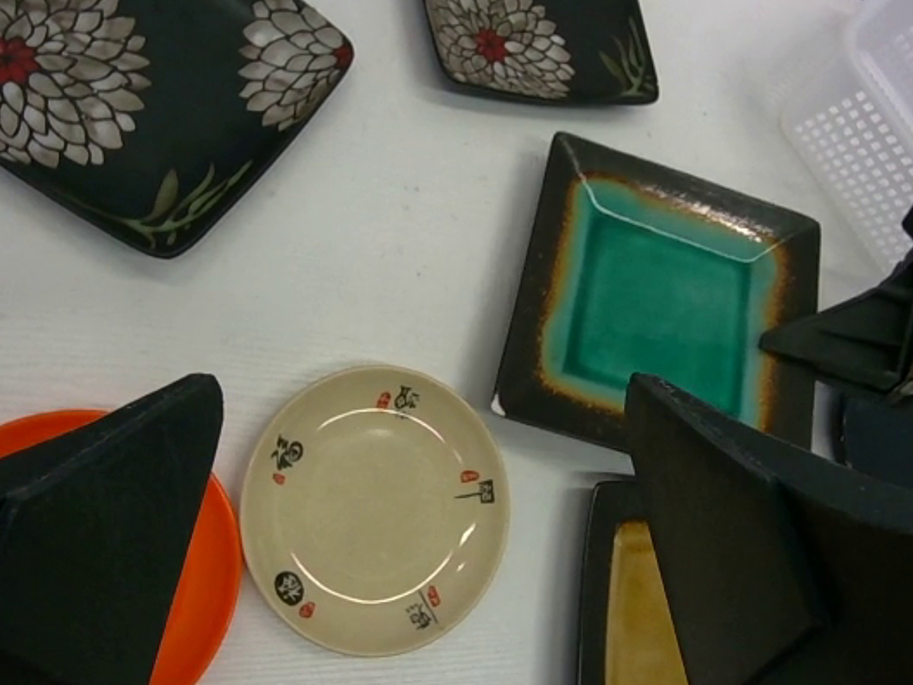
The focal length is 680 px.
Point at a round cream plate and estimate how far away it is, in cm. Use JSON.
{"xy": [377, 507], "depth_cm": 37.2}
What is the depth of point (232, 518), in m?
0.33
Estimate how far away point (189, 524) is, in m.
0.13
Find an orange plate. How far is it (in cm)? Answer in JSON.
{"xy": [196, 616], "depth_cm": 31.9}
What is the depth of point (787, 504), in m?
0.08
